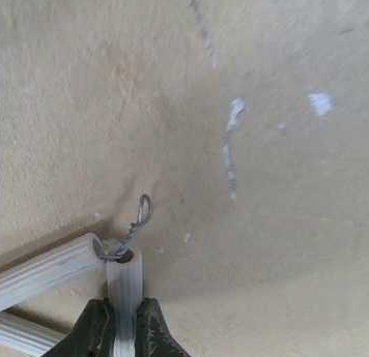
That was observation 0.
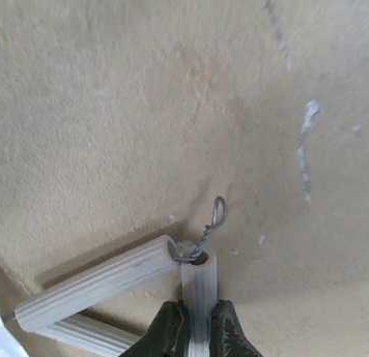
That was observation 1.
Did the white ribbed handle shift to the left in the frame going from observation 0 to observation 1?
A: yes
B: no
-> B
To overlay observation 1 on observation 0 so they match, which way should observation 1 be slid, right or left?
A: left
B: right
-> A
